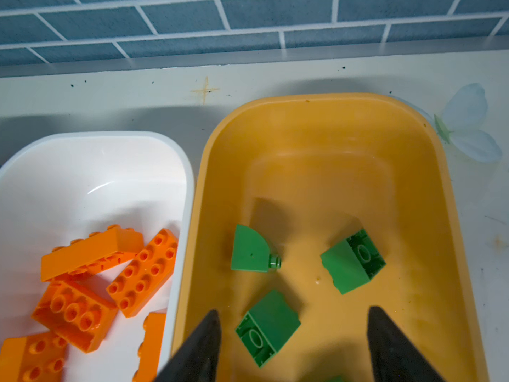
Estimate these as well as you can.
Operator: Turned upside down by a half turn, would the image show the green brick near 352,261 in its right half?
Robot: no
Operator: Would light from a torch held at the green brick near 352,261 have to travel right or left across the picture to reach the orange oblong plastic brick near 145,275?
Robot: left
